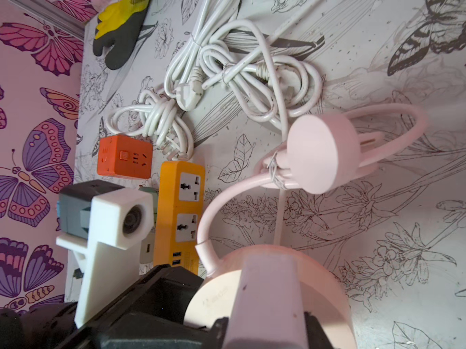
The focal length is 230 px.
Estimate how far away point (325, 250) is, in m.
0.23
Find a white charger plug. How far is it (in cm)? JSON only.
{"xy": [268, 300], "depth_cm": 8.8}
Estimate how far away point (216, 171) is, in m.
0.32
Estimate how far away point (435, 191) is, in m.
0.18
